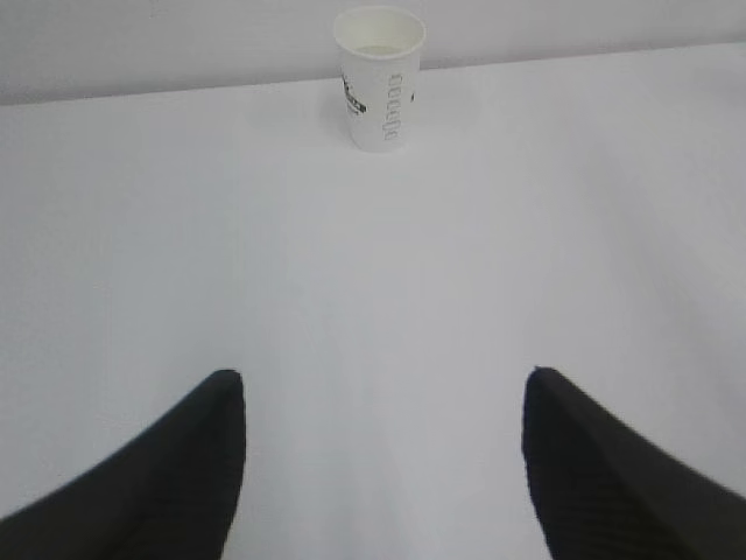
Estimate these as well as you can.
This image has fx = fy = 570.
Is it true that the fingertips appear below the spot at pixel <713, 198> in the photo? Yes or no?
Yes.
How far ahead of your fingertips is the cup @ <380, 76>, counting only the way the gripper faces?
Around 42.4 cm forward.
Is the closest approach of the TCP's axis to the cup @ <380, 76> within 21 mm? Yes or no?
no
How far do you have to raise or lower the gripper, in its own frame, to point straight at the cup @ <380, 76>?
Shift 4.3 cm up.
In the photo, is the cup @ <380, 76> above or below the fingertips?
The cup @ <380, 76> appears above the fingertips in the photo.
